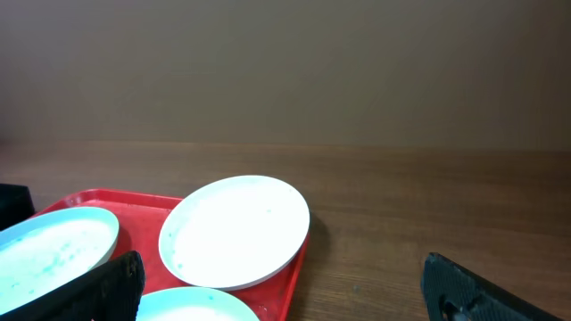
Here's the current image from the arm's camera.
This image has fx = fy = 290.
The left-right offset of the tray at <141, 209> with respect to the end effector is 22.1 cm to the left.
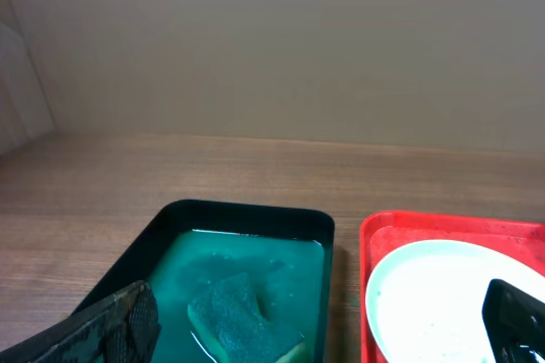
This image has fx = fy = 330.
The left-right offset of the tray at <533, 242> with respect to the end effector is 25.3 cm to the right.
